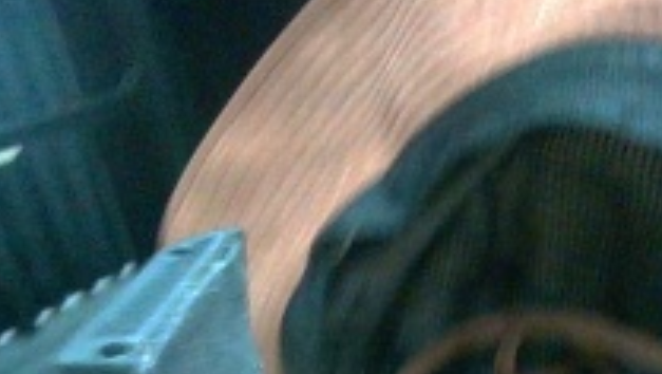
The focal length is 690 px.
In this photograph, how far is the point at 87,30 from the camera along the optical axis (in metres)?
1.42

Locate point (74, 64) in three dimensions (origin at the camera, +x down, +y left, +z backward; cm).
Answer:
(-23.1, 48.9, -140.6)

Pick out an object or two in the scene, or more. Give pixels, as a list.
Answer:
- brown cord [527, 343]

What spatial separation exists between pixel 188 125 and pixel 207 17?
221 millimetres

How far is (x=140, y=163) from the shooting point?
1.54 m

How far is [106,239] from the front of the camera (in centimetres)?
257.6

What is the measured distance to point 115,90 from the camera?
1.48 meters

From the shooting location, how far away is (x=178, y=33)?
1.47 metres

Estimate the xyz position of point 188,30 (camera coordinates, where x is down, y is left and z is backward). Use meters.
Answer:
(-0.316, 0.285, -1.476)

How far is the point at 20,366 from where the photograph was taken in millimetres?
2135

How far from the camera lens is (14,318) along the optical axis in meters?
2.33

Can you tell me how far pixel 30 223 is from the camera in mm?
2368
